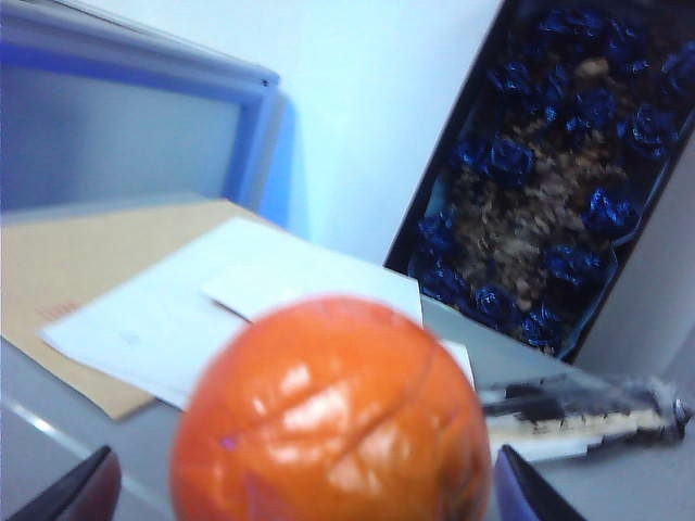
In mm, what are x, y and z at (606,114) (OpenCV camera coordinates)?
(252, -144, 496)

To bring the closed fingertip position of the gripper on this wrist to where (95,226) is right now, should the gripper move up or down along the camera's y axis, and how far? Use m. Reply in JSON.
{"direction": "up", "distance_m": 0.056}

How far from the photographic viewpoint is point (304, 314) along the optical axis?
0.116 meters

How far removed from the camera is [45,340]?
0.185 metres

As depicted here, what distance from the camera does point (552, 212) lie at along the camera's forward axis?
1.644 feet

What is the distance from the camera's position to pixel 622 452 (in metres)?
0.246

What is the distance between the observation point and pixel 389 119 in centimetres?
67.6

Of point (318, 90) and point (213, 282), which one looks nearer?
point (213, 282)

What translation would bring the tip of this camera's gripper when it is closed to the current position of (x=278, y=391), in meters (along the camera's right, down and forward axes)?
(-0.006, -0.011, 0.003)

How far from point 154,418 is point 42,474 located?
37mm

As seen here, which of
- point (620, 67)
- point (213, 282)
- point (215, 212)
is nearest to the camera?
point (213, 282)

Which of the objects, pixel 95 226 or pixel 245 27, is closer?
pixel 95 226

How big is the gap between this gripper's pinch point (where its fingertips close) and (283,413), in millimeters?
9

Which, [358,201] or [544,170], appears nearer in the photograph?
[544,170]

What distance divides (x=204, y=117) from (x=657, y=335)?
59.6cm

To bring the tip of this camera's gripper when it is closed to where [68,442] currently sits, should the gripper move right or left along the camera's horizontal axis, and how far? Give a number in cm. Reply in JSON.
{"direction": "left", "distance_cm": 7.7}

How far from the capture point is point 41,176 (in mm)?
467

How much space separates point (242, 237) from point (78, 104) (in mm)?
253

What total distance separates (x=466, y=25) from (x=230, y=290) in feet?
1.677

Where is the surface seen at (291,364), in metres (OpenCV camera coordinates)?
(-0.013, 0.022, 0.103)

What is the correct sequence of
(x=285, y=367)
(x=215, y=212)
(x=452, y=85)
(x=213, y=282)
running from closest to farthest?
1. (x=285, y=367)
2. (x=213, y=282)
3. (x=215, y=212)
4. (x=452, y=85)

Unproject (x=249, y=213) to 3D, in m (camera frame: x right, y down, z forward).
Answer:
(-0.084, -0.037, 0.396)

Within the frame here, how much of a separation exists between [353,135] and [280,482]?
0.649m

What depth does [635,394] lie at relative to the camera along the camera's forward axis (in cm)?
27.8

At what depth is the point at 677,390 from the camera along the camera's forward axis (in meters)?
0.297

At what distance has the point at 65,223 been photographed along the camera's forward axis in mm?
279

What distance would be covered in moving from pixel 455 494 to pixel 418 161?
60.2cm
